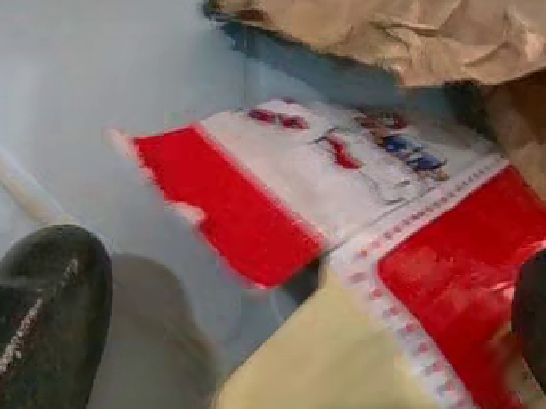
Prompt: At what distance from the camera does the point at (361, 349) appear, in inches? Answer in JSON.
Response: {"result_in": 4.0}

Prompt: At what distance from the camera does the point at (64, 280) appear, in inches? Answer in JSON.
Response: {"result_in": 3.3}

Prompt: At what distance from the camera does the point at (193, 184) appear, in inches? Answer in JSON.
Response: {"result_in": 4.3}

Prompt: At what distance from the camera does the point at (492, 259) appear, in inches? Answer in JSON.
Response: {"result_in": 4.7}

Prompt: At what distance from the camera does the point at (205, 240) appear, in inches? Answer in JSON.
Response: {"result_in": 4.3}

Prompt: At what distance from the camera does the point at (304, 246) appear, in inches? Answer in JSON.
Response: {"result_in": 4.4}

